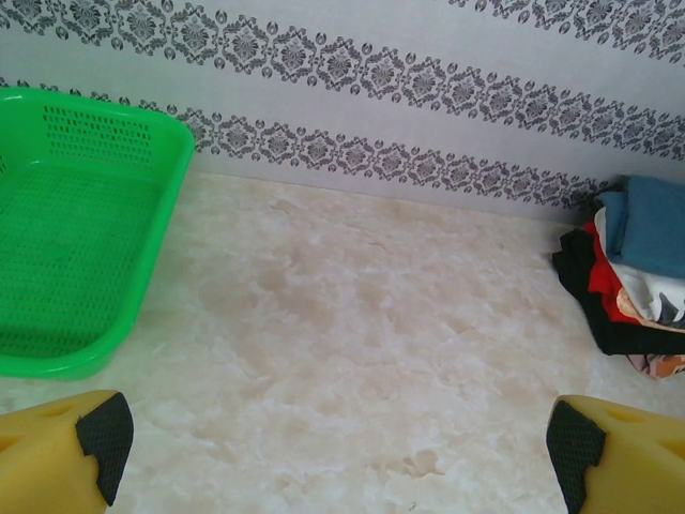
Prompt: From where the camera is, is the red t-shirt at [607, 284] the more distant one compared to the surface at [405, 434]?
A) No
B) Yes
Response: B

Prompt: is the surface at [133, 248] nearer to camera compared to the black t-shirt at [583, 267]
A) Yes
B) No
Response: A

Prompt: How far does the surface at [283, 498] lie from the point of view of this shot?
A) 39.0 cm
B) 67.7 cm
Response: A

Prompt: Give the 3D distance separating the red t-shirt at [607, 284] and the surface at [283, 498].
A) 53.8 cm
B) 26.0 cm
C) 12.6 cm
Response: A

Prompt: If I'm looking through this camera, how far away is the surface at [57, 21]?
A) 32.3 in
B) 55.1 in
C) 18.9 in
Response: C

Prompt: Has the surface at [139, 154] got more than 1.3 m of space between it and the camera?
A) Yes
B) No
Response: B

